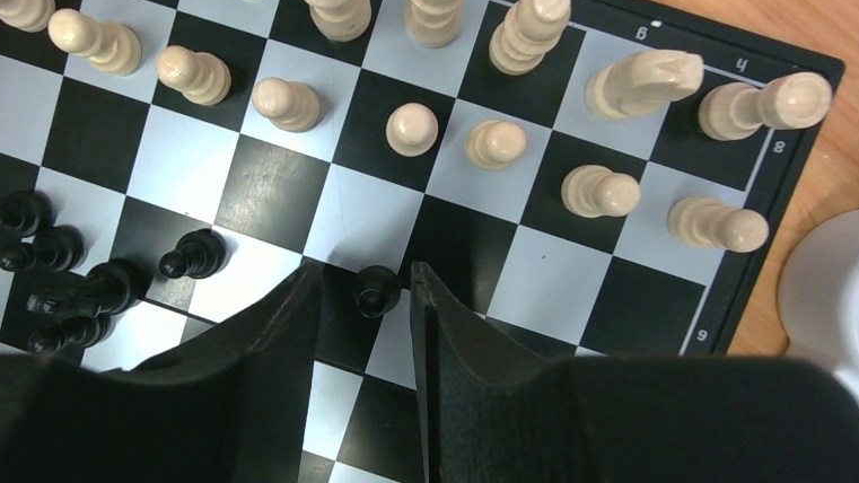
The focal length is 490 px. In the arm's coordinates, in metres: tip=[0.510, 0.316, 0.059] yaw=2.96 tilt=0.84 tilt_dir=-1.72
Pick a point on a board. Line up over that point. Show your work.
Board: at (150, 166)
Where the gripper would land: (366, 270)
Error right in the picture ≈ -0.071 m
Error up in the picture ≈ 0.034 m
Picture right, in the arm's axes = (cos(yaw), sin(yaw)) = (cos(2.96), sin(2.96)) = (-0.984, 0.181)
Picture up, in the arm's axes = (-sin(yaw), cos(yaw)) = (-0.181, -0.984)
Move = error right · picture right + error up · picture up = -0.071 · (-0.984, 0.181) + 0.034 · (-0.181, -0.984) = (0.064, -0.046) m
New position = tip + move = (0.510, 0.316) + (0.064, -0.046) = (0.574, 0.270) m
Length of the move = √(0.064² + (-0.046)²) = 0.079 m
Lined up before the move (within 0.02 m)? 0.079 ≥ 0.02, so no
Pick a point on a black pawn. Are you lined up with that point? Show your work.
Black pawn: at (196, 257)
Where the gripper would land: (366, 270)
Error right in the picture ≈ -0.053 m
Error up in the picture ≈ 0.005 m
Picture right, in the arm's axes = (cos(yaw), sin(yaw)) = (cos(2.96), sin(2.96)) = (-0.984, 0.181)
Picture up, in the arm's axes = (-sin(yaw), cos(yaw)) = (-0.181, -0.984)
Move = error right · picture right + error up · picture up = -0.053 · (-0.984, 0.181) + 0.005 · (-0.181, -0.984) = (0.051, -0.015) m
New position = tip + move = (0.510, 0.316) + (0.051, -0.015) = (0.561, 0.301) m
Length of the move = √(0.051² + (-0.015)²) = 0.053 m
Lined up (within 0.02 m)? 0.053 ≥ 0.02, so no
